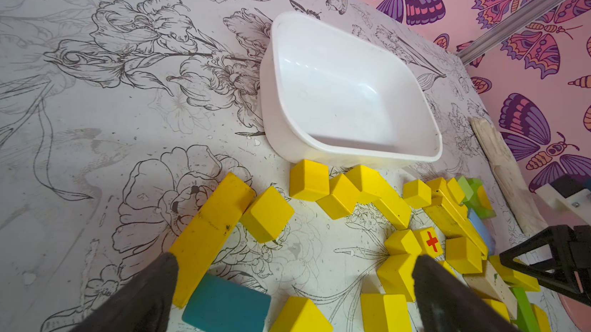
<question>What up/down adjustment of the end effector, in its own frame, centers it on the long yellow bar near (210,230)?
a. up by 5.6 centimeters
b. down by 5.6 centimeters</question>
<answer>b</answer>
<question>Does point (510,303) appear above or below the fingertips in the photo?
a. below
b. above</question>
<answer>a</answer>
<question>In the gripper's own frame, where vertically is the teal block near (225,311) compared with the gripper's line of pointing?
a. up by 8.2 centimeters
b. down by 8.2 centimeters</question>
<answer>b</answer>
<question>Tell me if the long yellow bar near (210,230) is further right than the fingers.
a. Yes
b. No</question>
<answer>b</answer>
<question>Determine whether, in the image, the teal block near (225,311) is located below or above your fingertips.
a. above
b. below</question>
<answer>b</answer>
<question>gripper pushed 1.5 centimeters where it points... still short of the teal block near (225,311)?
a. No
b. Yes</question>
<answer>b</answer>
